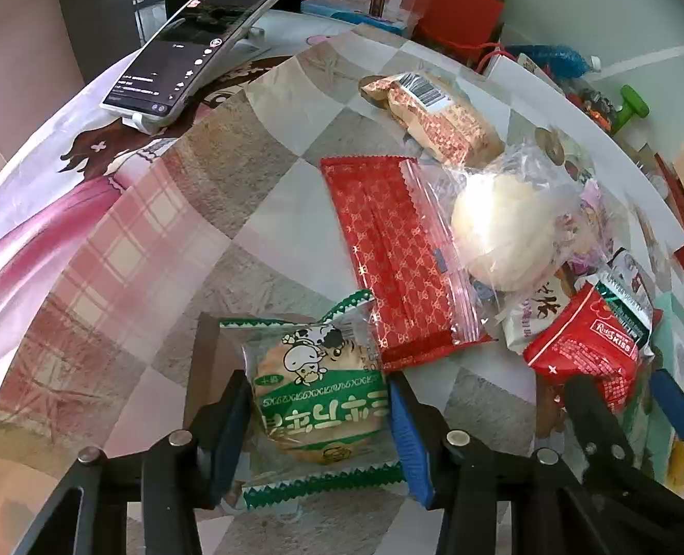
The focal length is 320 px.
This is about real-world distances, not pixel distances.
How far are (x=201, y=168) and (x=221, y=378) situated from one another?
9.2 cm

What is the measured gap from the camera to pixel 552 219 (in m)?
0.115

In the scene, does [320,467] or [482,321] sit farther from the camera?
[482,321]

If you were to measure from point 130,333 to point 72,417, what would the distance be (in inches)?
1.67

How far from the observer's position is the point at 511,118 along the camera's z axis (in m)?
0.244

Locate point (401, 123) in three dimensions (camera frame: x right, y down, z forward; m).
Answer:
(0.042, -0.106, 0.199)

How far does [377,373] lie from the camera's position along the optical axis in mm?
110

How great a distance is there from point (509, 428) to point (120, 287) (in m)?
0.188

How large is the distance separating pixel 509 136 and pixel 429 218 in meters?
0.172

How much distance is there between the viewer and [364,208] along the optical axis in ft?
0.511

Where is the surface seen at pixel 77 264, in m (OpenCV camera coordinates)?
(-0.088, -0.006, 0.079)

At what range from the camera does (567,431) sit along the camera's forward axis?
0.137 metres

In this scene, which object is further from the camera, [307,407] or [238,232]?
[238,232]

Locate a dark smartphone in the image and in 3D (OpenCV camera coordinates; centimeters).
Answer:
(193, 51), at (-9.9, -16.3, 16.5)

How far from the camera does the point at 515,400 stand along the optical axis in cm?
13.9

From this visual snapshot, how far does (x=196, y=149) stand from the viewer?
4.80 inches

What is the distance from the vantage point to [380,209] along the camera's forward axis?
156 millimetres

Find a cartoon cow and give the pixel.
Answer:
(302,358)
